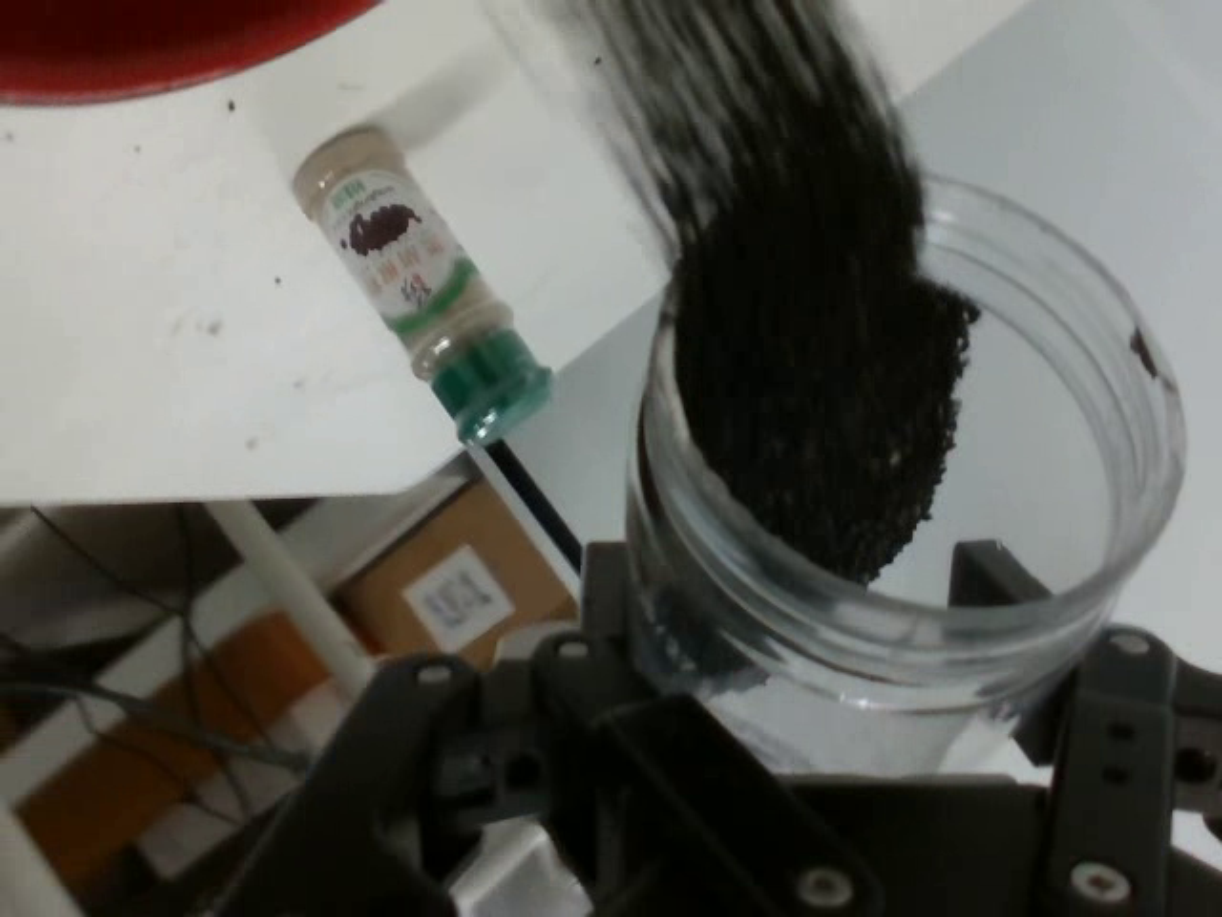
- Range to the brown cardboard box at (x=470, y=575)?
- Roughly 54.4 inches.
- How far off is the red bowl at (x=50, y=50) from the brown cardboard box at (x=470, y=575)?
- ~48.0 inches
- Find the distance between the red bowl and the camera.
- It's about 7.1 inches away.
